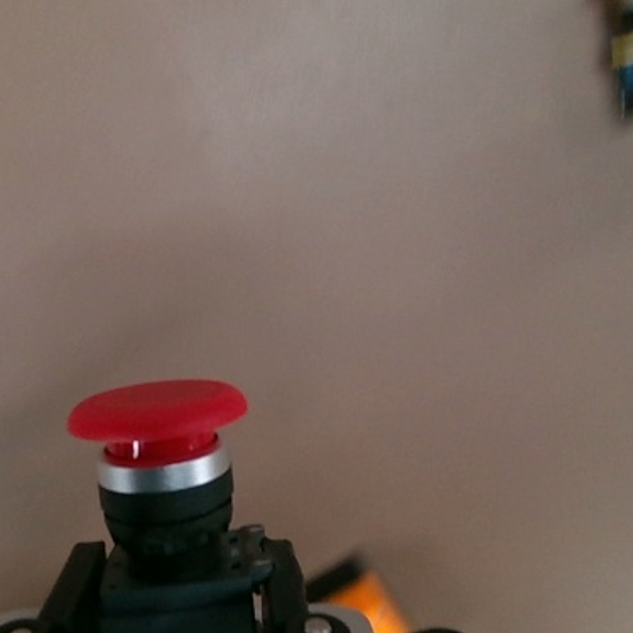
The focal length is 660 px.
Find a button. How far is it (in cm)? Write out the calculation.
Location: (157, 431)
Edges: (78, 436), (244, 409)
Span in the image = sqrt((244 - 78)**2 + (436 - 409)**2) = 168 px
True span ~ 3.6 cm
Distance from the camera = focal length * true span / span in the image = 660 * 3.6 / 168 = 14.1 cm
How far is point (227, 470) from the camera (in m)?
0.144
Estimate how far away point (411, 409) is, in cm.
41.2
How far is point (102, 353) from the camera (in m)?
0.397
